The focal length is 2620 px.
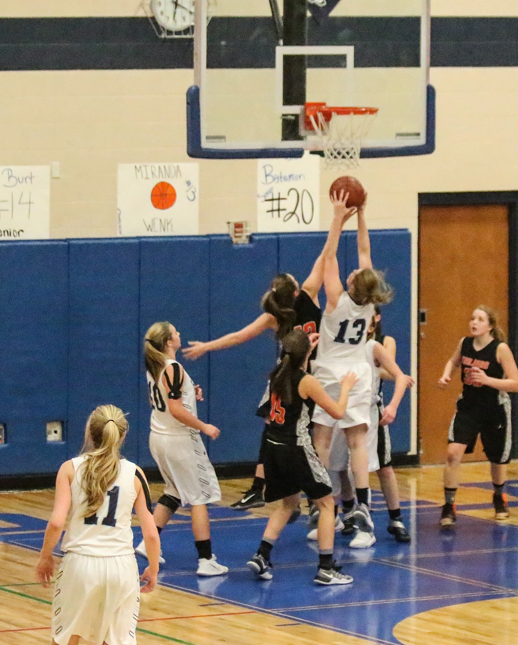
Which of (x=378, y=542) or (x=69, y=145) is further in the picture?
(x=69, y=145)

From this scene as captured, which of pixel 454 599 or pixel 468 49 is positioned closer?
pixel 454 599

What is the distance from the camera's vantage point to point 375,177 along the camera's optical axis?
26.5 m

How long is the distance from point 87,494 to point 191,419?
563 centimetres

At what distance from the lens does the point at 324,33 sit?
19.5 m

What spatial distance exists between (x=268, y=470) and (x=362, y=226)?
2.61 m

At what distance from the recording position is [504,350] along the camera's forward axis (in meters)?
21.1

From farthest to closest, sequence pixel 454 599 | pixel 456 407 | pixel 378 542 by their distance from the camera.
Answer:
pixel 456 407
pixel 378 542
pixel 454 599

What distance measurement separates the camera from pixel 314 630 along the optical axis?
49.5ft

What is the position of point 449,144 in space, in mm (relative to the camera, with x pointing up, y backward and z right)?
(1834, -26931, 1961)

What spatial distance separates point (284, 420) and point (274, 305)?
167 centimetres

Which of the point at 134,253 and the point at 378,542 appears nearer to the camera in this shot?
the point at 378,542

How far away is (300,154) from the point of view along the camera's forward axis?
19120 millimetres

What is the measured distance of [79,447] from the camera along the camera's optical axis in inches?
956

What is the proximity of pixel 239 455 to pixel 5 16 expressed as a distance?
4.78 m

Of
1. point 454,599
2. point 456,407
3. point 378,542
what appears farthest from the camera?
point 456,407

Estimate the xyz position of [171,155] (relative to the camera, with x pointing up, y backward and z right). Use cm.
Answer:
(163, -2556, -86)

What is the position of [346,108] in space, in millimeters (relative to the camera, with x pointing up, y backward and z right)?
(1598, -19525, 654)

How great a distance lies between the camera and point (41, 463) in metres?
24.2

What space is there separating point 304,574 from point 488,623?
2681 millimetres

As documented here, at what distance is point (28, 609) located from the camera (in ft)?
52.3

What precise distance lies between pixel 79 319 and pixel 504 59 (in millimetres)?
5757

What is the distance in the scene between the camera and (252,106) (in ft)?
63.3
